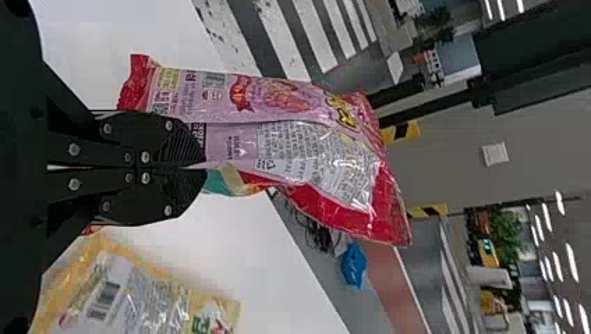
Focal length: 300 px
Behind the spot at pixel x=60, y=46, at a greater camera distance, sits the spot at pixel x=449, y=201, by 70.1 inches.
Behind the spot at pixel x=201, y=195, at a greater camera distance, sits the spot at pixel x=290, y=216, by 57.7 inches.
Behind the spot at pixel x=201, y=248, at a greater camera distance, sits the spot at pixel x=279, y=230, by 6.6 inches.
